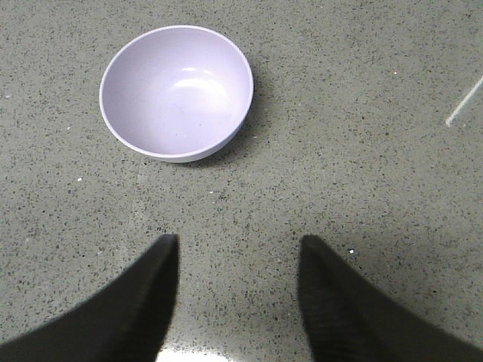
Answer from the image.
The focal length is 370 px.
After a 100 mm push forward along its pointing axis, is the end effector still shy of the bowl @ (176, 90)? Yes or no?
yes
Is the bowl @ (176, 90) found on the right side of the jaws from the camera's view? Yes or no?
no
